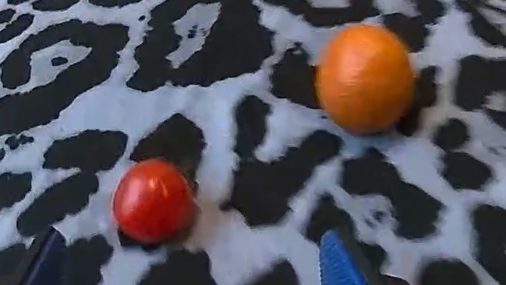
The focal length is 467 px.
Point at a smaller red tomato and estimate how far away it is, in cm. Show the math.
Position in the image: (155, 199)
Endpoints: (111, 213), (193, 191)
Size in the image = sqrt((193 - 111)^2 + (213 - 191)^2) = 85 px
Actual size ≈ 2.8 cm
Depth = focal length * actual size / size in the image = 467 * 2.8 / 85 = 15.4 cm
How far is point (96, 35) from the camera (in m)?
0.240
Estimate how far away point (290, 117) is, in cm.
18.5
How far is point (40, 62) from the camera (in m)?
0.237
